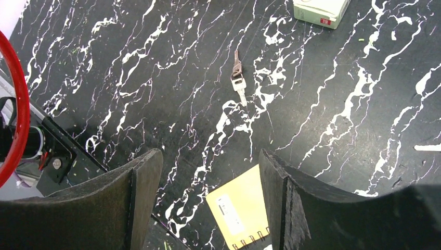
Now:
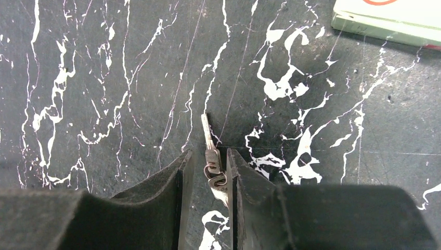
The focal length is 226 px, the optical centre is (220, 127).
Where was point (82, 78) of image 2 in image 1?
[170, 33]
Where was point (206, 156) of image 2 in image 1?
[233, 68]
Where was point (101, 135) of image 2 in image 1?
[171, 63]
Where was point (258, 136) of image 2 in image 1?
[260, 60]
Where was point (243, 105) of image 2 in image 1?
[255, 47]
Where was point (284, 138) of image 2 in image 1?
[271, 60]
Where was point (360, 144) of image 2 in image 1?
[302, 62]
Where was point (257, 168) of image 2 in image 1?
[257, 75]
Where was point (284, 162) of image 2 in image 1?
[270, 71]
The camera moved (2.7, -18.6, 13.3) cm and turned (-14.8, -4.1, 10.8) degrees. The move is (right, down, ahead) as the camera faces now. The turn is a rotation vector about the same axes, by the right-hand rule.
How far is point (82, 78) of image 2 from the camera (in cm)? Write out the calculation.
Match in image 1: (170, 33)
Lens distortion: small
Corrected for the turn = (170, 33) rotated by (14.8, 4.1, -10.8) degrees = (156, -31)
Parallax in y = -31 - 78 = -109 px
Pixels from centre = -31 - 127 = -158 px
Depth = (focal length * move down - pixels from centre * move ahead) / parallax = (226 * (-18.6) - (-158) * 13.3) / (-109) = (-4203.6 - (-2101.4)) / (-109) = -2102.2 / (-109) = 19.3 cm
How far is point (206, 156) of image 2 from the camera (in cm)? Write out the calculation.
Match in image 1: (233, 68)
Lens distortion: small
Corrected for the turn = (233, 68) rotated by (14.8, 4.1, -10.8) degrees = (233, -4)
Parallax in y = -4 - 156 = -160 px
Pixels from centre = -4 - 127 = -131 px
Depth = (focal length * move down - pixels from centre * move ahead) / parallax = (226 * (-18.6) - (-131) * 13.3) / (-160) = (-4203.6 - (-1742.3)) / (-160) = -2461.3 / (-160) = 15.4 cm
